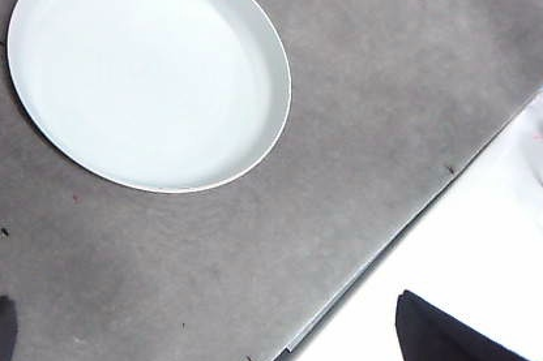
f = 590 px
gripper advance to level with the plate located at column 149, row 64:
0.288 m
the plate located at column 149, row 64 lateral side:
left
